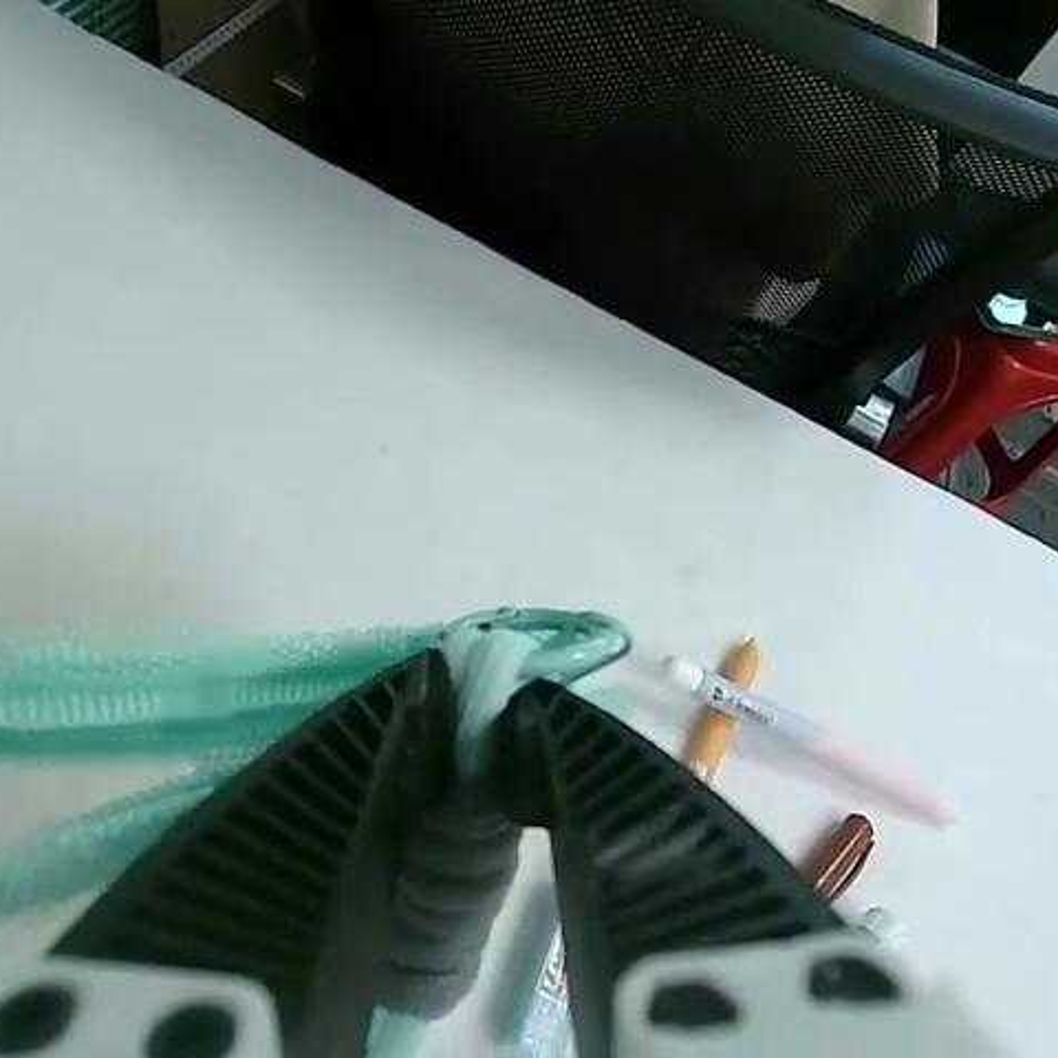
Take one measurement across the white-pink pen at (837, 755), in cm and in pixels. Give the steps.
Physical size ≈ 14.0 cm
Edges: (664, 662), (951, 817)
Size in the image = √((951 − 664)² + (817 − 662)²) = 326 px
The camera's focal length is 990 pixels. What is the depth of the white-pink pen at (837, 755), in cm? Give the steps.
Depth = focal length × physical size / size in the image = 990 × 14.0 / 326 = 42.5 cm
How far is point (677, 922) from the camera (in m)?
0.087
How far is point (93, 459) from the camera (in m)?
0.360
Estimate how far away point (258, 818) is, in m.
0.100
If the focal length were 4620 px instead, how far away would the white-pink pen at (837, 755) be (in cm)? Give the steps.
Depth = focal length × physical size / size in the image = 4620 × 14.0 / 326 = 198.4 cm
